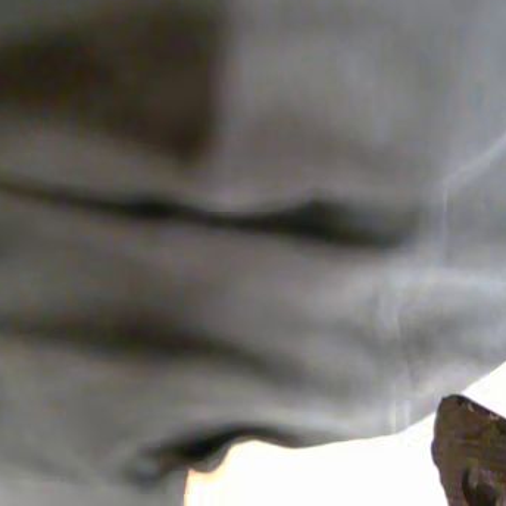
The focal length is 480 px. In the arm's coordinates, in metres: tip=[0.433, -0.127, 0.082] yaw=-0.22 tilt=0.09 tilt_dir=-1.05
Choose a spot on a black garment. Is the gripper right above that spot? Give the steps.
Black garment: at (212, 206)
Spot straight below the gripper: (191, 214)
Error right in the picture ≈ 0.008 m
Error up in the picture ≈ 0.003 m
Picture right, in the arm's axes = (cos(yaw), sin(yaw)) = (cos(-0.22), sin(-0.22)) = (0.976, -0.218)
Picture up, in the arm's axes = (-sin(yaw), cos(yaw)) = (0.218, 0.976)
Move = error right × picture right + error up × picture up = 0.008 × (0.976, -0.218) + 0.003 × (0.218, 0.976) = (0.008, 0.001) m
Goal = tip + move = (0.433, -0.127) + (0.008, 0.001) = (0.441, -0.126) m
Distance to move = √(0.008² + 0.001²) = 0.008 m
Lined up (within 0.02 m)? 0.008 < 0.02, so yes
